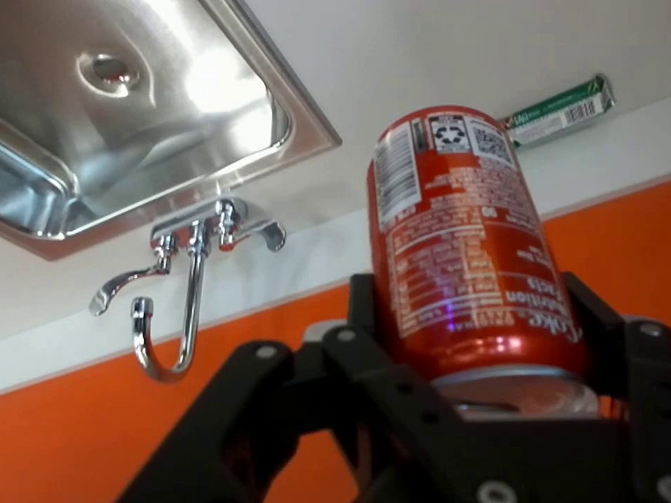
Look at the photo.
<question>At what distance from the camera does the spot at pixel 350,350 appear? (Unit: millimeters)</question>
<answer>Depth: 118 mm.</answer>
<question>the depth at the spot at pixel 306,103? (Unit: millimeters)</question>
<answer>Estimated at 570 mm.</answer>
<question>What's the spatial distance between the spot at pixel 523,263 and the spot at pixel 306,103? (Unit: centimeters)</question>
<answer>~47.8 cm</answer>
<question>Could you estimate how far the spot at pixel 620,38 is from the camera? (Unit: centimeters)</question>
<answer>That's 52.0 cm.</answer>
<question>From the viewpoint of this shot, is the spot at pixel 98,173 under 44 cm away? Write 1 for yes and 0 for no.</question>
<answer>0</answer>
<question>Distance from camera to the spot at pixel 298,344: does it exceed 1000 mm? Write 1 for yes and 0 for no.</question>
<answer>0</answer>
